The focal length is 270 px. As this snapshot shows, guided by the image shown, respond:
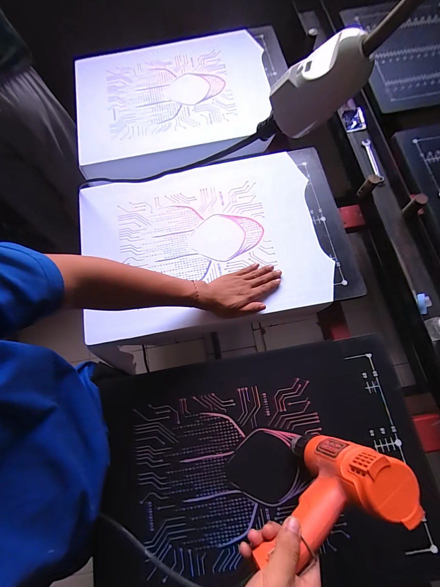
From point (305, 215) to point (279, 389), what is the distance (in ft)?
1.322

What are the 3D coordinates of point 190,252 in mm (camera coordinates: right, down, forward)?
(-70, -88, 630)

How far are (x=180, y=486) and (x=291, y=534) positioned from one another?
0.892 feet

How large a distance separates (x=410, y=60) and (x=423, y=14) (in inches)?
6.69

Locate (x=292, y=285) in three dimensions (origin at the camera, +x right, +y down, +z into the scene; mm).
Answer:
(154, -11, 591)

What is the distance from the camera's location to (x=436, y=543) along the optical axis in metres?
0.423

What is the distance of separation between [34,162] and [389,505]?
1360mm

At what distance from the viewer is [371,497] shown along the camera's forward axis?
261 millimetres

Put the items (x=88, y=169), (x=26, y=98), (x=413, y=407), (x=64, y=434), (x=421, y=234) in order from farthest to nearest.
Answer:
(x=26, y=98)
(x=88, y=169)
(x=421, y=234)
(x=413, y=407)
(x=64, y=434)

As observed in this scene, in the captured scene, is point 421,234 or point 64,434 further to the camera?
point 421,234

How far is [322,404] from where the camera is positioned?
0.506m

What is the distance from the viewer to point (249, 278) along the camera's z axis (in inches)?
22.62

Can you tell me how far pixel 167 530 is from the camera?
43.4 cm

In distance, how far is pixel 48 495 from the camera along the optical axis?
28.6cm

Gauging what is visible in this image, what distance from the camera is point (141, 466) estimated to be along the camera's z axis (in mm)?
470

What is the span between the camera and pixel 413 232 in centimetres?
61.5

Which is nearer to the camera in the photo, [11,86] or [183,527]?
[183,527]

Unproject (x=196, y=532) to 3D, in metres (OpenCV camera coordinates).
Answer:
(-0.042, 0.417, 0.434)

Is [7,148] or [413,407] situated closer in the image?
[413,407]

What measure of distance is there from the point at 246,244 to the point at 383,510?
503 mm

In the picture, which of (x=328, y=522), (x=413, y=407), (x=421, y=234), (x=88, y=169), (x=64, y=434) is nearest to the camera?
(x=328, y=522)

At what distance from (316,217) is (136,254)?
43.0cm

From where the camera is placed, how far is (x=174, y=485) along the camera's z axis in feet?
1.503
